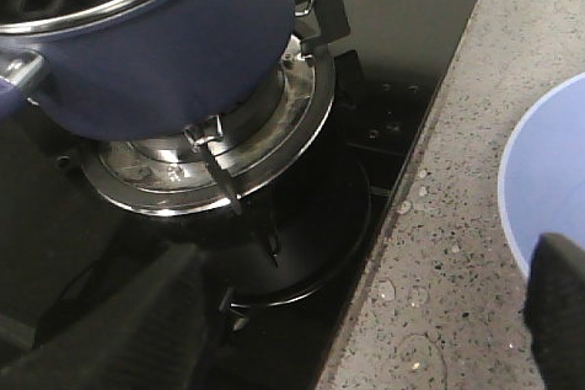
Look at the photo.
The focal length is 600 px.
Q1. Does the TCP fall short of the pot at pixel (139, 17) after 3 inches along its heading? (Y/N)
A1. Y

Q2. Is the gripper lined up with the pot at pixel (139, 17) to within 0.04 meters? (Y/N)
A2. N

